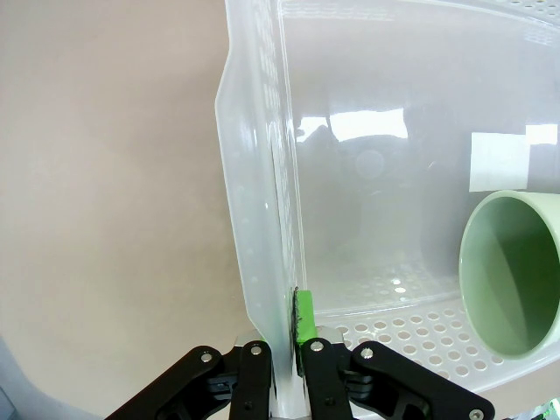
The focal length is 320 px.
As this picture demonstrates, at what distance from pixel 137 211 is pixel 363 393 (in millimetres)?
177

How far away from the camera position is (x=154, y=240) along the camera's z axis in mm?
206

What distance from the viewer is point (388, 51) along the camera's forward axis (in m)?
0.163

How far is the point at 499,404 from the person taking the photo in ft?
0.778

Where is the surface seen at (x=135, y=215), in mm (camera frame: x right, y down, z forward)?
(-99, 1, 202)

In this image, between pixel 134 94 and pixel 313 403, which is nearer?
pixel 313 403

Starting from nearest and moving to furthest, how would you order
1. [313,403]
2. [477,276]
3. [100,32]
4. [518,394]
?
[313,403] → [100,32] → [477,276] → [518,394]

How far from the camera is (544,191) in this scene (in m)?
0.184

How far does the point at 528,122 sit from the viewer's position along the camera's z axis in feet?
0.553

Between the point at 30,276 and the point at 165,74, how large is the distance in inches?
9.29

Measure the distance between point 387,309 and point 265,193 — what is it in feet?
0.572

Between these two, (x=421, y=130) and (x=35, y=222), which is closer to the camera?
(x=421, y=130)

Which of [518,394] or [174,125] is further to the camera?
[518,394]

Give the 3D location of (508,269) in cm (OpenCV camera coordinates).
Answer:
(16.8, 4.0, 18.8)

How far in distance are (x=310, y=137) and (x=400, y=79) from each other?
0.066m

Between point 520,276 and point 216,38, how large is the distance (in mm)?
263

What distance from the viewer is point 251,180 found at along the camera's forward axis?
85 millimetres

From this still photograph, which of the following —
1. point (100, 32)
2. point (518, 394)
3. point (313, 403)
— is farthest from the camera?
point (518, 394)

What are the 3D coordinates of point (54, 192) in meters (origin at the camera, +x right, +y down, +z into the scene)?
(-0.175, -0.017, 0.204)

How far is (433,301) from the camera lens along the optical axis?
219 millimetres

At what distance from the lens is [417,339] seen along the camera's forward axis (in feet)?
0.640

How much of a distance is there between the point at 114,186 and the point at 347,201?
0.156 m

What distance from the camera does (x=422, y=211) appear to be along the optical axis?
0.642 feet
